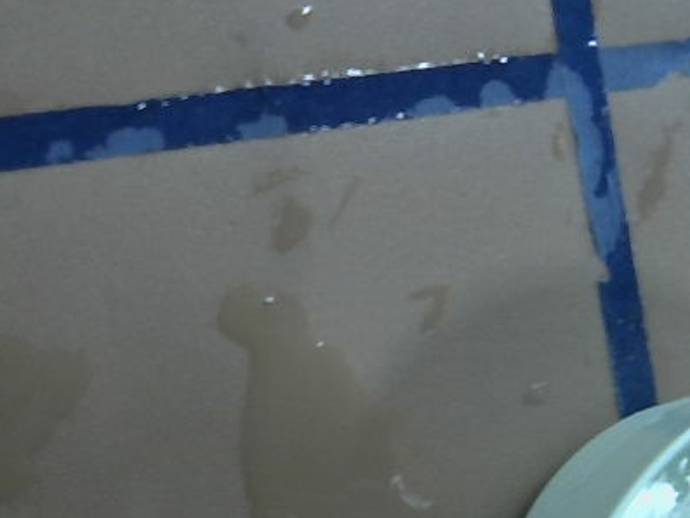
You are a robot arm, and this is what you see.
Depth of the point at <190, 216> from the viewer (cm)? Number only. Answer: 15.8
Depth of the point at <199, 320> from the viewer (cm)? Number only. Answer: 15.7
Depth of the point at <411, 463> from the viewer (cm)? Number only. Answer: 16.5
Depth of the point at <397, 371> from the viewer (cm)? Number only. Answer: 16.5
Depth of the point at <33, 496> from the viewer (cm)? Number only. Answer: 14.8
